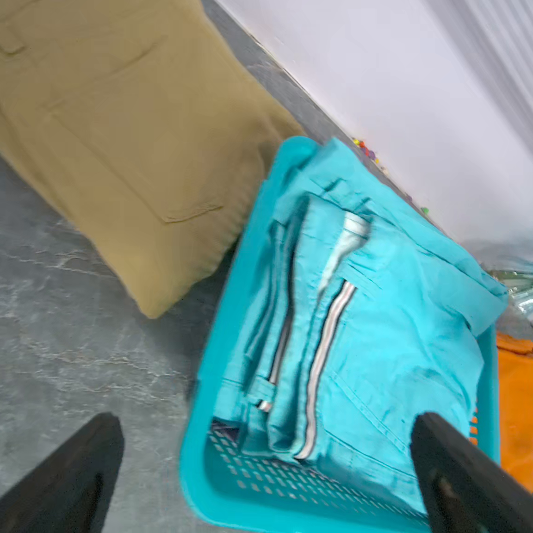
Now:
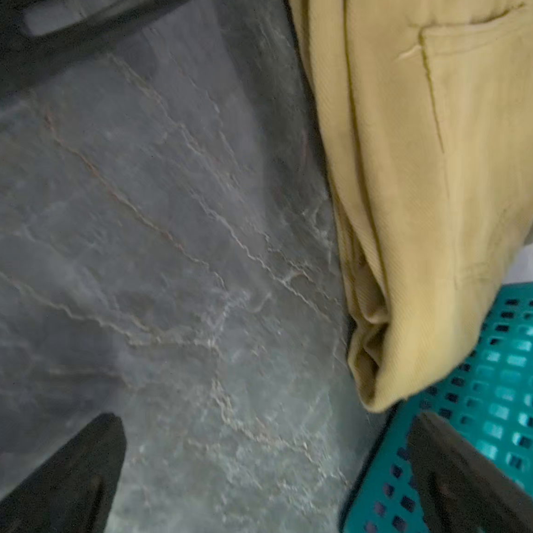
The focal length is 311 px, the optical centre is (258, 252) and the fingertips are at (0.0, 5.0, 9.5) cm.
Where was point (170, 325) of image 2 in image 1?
out of view
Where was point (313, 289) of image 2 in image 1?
[89, 263]
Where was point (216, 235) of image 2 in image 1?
out of view
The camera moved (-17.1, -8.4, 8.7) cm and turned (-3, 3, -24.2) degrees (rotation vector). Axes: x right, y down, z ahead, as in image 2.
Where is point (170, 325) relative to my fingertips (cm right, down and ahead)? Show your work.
Match in image 1: out of view, so can't triangulate
Depth ≈ 11.8 cm
Right of the camera ≈ -3.3 cm
Down from the camera ≈ 2.6 cm
Offset = (right, down, depth) − fingertips = (-3.3, 2.6, 11.8) − (0.0, 5.0, 9.5) = (-3.3, -2.4, 2.3) cm
Would the fingertips close on that exact spot? no
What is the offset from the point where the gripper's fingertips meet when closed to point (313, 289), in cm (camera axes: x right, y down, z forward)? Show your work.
Match in image 1: (89, 263)
Lens distortion: small
Corrected for the turn = (89, 263) rotated by (3, -3, 24.2) degrees = (81, 171)
Shift in x = 81 − 313 = -232 px
Pixels from centre = 81 − 258 = -177 px
Depth = (focal length × move right − pixels from centre × move ahead) ÷ shift = (311 × (-17.1) − (-177) × 8.7) ÷ (-232) = (-5318.1 − (-1539.9)) ÷ (-232) = -3778.2 ÷ (-232) = 16.3 cm
Right of the camera = (x − centre x) × depth ÷ focal length = (313 − 258) × 16.3 ÷ 311 = 2.9 cm
Down from the camera = (y − centre y) × depth ÷ focal length = (289 − 252) × 16.3 ÷ 311 = 1.9 cm
Offset = (right, down, depth) − fingertips = (2.9, 1.9, 16.3) − (0.0, 5.0, 9.5) = (2.9, -3.1, 6.8) cm
Would the fingertips close on that exact spot? no
